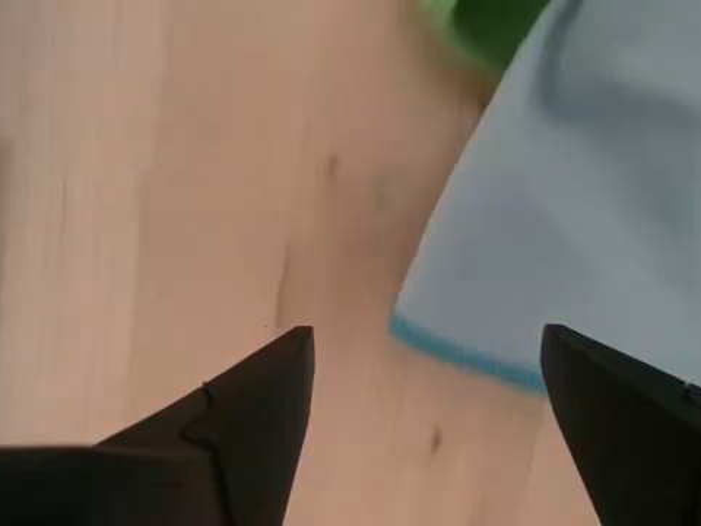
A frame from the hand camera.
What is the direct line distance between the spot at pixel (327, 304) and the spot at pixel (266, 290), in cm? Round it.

2

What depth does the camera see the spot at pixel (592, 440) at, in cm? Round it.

8

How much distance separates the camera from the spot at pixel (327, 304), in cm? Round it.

16

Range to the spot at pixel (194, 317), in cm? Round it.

16

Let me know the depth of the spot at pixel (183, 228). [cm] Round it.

16

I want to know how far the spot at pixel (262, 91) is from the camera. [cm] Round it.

15

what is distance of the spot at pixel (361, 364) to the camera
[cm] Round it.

16

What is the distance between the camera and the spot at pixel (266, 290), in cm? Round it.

16

